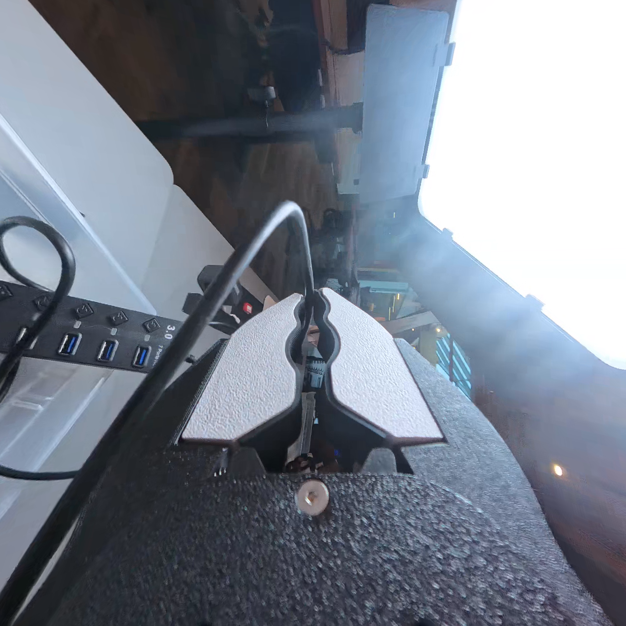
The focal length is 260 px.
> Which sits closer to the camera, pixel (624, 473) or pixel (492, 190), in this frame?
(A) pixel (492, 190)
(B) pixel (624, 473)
A
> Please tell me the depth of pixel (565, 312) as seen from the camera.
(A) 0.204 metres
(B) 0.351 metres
A
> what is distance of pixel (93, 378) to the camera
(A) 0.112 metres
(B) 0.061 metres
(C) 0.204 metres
C
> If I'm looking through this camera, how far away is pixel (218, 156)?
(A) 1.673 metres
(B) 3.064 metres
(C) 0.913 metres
A
